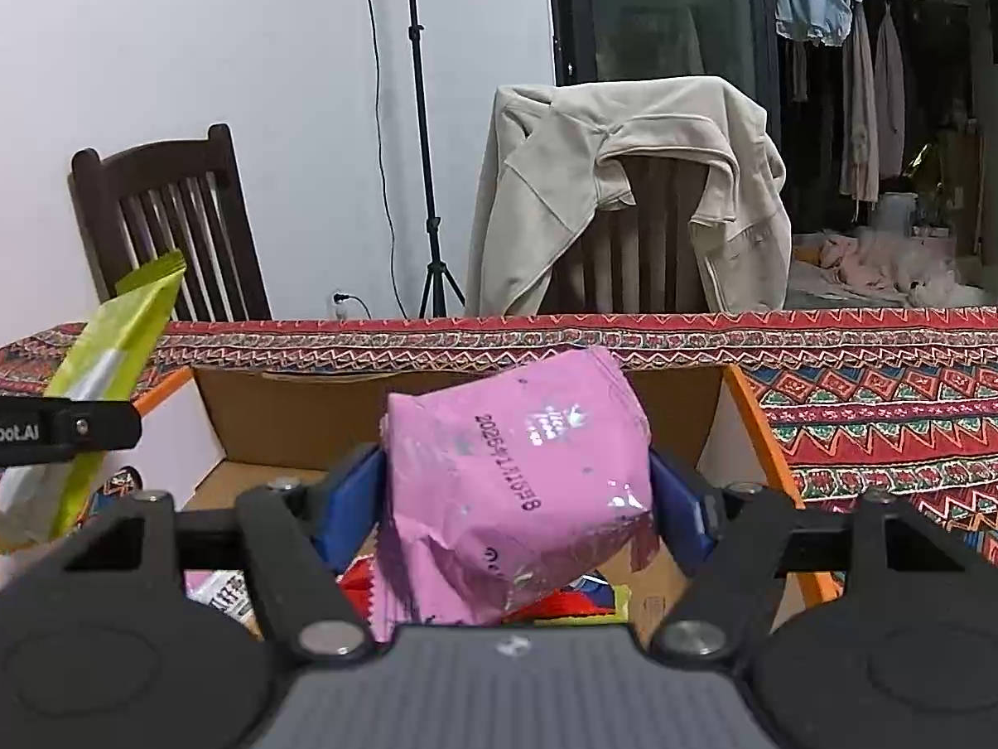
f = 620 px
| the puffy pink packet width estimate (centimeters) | 5.7 |
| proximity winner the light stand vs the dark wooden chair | dark wooden chair |
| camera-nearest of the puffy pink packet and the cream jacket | puffy pink packet |
